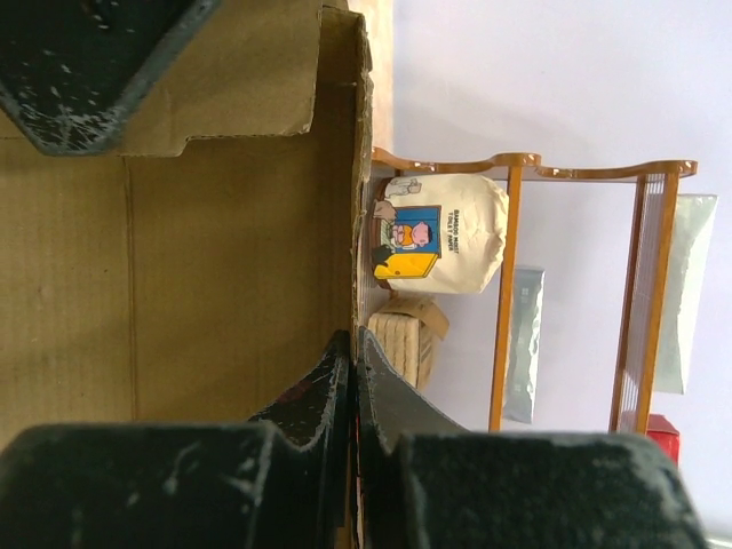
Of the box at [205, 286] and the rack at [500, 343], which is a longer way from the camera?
the rack
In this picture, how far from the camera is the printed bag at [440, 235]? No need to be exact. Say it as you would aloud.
four hundred twenty-two millimetres
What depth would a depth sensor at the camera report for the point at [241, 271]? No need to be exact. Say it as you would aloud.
one hundred seventy-two millimetres
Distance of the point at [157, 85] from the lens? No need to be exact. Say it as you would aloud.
ninety-three millimetres
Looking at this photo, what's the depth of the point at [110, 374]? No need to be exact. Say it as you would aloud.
one hundred sixty-eight millimetres
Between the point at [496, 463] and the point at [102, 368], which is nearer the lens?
the point at [496, 463]
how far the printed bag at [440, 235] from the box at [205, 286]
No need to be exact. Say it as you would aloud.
two hundred eighty-five millimetres
